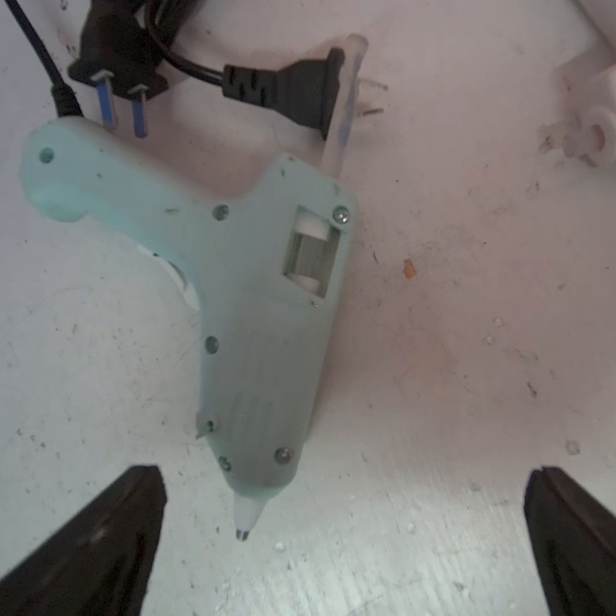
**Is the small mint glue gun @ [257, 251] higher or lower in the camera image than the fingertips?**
The small mint glue gun @ [257, 251] is higher in the camera image.

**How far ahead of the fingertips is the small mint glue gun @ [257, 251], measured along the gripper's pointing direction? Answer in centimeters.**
Estimated 5.2cm.

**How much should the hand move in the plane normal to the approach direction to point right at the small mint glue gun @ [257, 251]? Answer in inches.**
You'd move 1.2in left and 1.5in up.

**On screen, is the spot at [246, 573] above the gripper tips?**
No.

